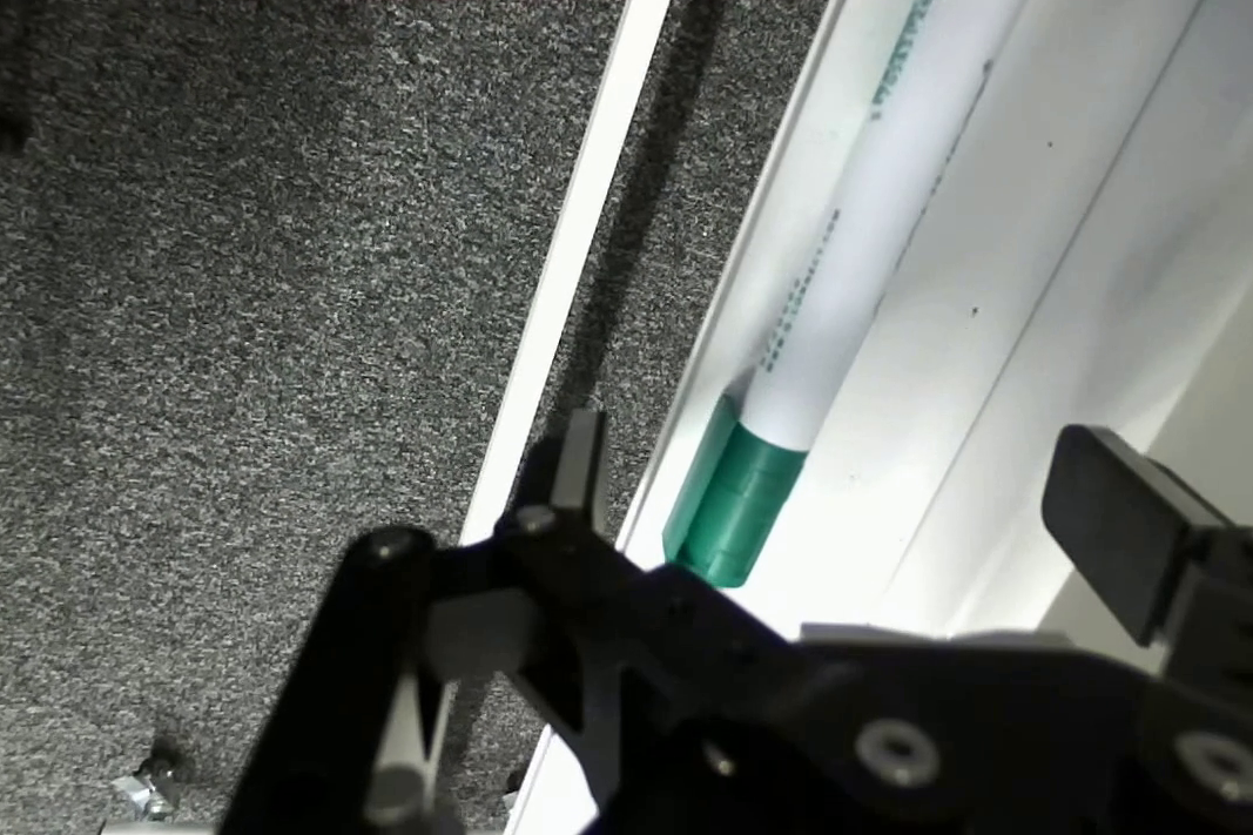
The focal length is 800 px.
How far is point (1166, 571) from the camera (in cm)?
12.4
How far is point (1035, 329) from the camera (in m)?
0.177
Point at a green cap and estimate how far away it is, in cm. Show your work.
Location: (747, 495)
Edge pixels: (704, 490), (772, 525)
Size in the image = √((772 - 704)² + (525 - 490)²) = 76 px
True size ≈ 1.6 cm
Depth = focal length · true size / size in the image = 800 · 1.6 / 76 = 16.8 cm
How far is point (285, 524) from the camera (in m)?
0.874
